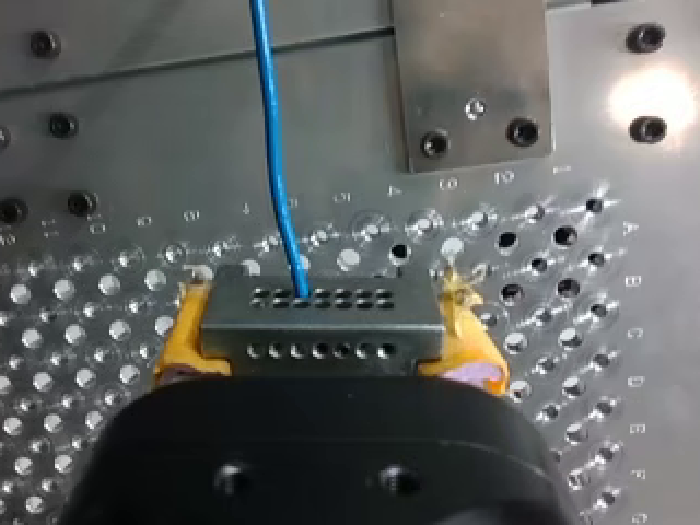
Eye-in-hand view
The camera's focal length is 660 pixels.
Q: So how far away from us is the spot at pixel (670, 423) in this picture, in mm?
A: I'd estimate 279 millimetres.
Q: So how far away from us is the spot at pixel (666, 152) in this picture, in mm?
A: I'd estimate 258 millimetres.
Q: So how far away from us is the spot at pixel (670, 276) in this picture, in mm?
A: I'd estimate 267 millimetres.
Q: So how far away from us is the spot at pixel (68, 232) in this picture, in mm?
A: I'd estimate 275 millimetres.
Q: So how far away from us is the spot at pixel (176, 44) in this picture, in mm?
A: I'd estimate 257 millimetres.
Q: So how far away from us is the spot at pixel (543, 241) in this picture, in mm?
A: I'd estimate 269 millimetres.
